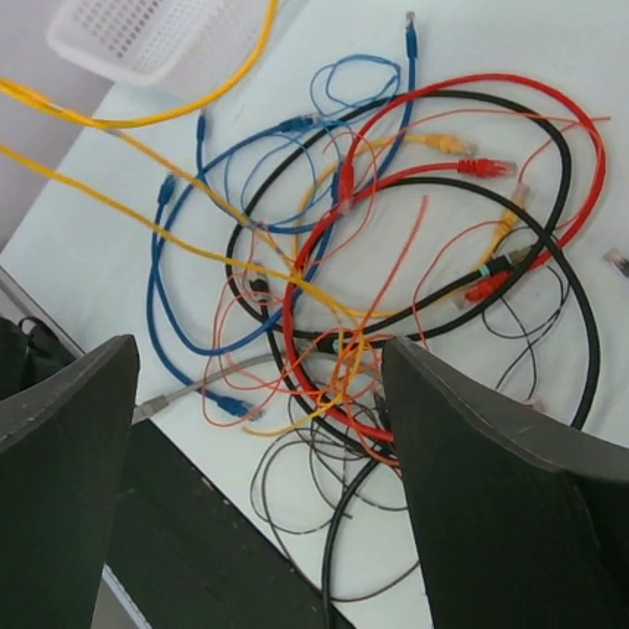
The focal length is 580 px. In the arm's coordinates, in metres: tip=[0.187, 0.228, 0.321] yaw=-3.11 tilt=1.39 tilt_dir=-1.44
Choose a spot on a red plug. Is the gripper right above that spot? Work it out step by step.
Red plug: pixel (486, 167)
Spot straight below the gripper: (490, 481)
Error right in the image ≈ 0.041 m
Error up in the image ≈ 0.231 m
Image right, in the arm's axes = (cos(yaw), sin(yaw)) = (cos(-3.11), sin(-3.11)) = (-1.000, -0.032)
Image up, in the arm's axes = (-sin(yaw), cos(yaw)) = (0.032, -1.000)
Move = error right × image right + error up × image up = 0.041 × (-1.000, -0.032) + 0.231 × (0.032, -1.000) = (-0.034, -0.232) m
New position = tip + move = (0.187, 0.228) + (-0.034, -0.232) = (0.153, -0.004) m
Length of the move = √((-0.034)² + (-0.232)²) = 0.234 m
Lined up (within 0.02 m)? 0.234 ≥ 0.02, so no
